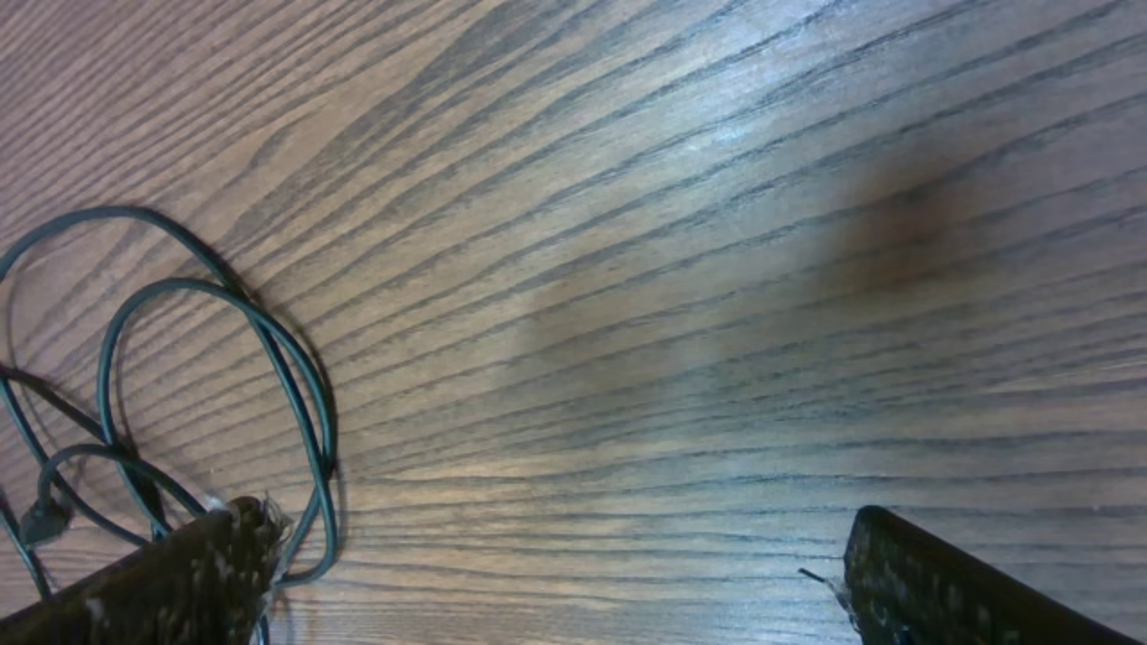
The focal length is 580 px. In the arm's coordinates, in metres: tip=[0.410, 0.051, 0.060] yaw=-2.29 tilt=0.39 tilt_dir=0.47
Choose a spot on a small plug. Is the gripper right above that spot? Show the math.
Small plug: at (45, 520)
Spot straight below the gripper: (660, 383)
Gap right in the picture ≈ -0.321 m
Gap up in the picture ≈ -0.127 m
Picture right, in the arm's axes = (cos(yaw), sin(yaw)) = (cos(-2.29), sin(-2.29)) = (-0.659, -0.752)
Picture up, in the arm's axes = (-sin(yaw), cos(yaw)) = (0.752, -0.659)
Move = gap right × picture right + gap up × picture up = -0.321 × (-0.659, -0.752) + (-0.127) × (0.752, -0.659) = (0.116, 0.325) m
New position = tip + move = (0.410, 0.051) + (0.116, 0.325) = (0.526, 0.376) m
Length of the move = √(0.116² + 0.325²) = 0.345 m
Lined up (within 0.02 m)? 0.345 ≥ 0.02, so no
